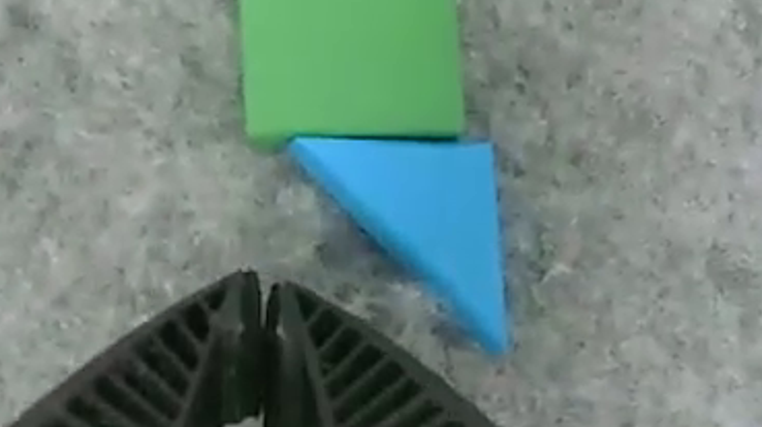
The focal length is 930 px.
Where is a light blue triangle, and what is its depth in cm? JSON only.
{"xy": [424, 225], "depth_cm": 14.8}
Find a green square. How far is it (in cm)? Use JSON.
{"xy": [352, 31], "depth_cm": 15.1}
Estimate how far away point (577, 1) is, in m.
0.176
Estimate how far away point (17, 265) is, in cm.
14.1
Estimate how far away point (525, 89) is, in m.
0.170
